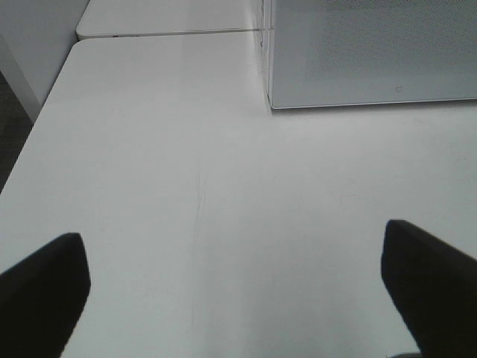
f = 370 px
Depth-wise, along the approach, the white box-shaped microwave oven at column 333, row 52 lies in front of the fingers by 37.9 cm.
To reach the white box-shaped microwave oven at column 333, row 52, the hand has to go right.
